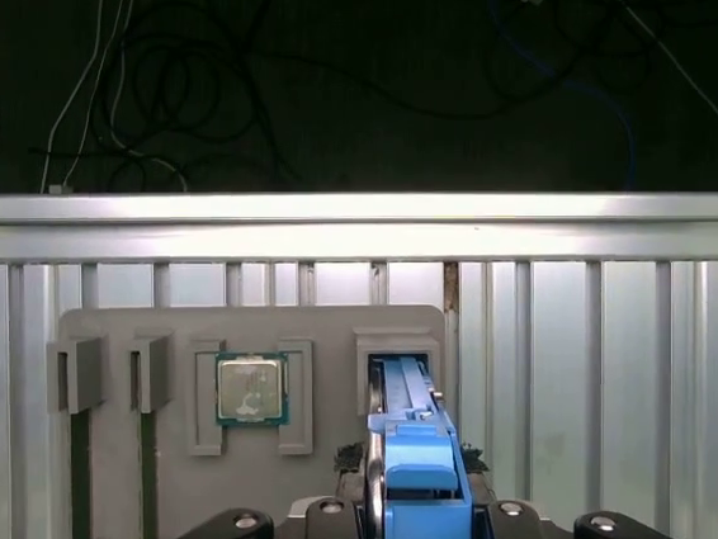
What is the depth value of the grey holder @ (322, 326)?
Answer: 26.8 cm
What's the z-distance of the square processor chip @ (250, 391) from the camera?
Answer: 25.7 cm
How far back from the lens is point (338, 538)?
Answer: 9.6 cm
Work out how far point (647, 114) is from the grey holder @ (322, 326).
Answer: 113.7 cm
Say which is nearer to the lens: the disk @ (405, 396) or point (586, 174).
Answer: the disk @ (405, 396)
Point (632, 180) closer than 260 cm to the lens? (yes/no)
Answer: yes
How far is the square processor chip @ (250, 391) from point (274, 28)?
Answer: 104.1 cm
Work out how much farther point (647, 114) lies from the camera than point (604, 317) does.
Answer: 82.8 cm
